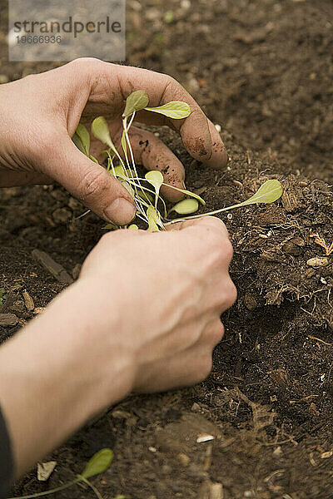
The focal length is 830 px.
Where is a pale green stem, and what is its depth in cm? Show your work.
Pixel: (130, 147)
Endpoints: (125, 118), (149, 205)
Apparent span = √((149 - 125)² + (205 - 118)²) = 90 px
True span ≈ 5.0 cm
Distance from the camera = focal length × true span / apparent span = 830 × 5.0 / 90 = 46.1 cm
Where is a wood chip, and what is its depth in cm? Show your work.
Pixel: (52, 267)
Endpoints: (33, 250), (71, 284)
Apparent span = √((71 - 33)² + (284 - 250)²) = 51 px
True span ≈ 3.0 cm
Distance from the camera = focal length × true span / apparent span = 830 × 3.0 / 51 = 48.8 cm
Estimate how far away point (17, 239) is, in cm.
53.7
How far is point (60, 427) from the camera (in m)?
0.357
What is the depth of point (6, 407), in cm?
34.5
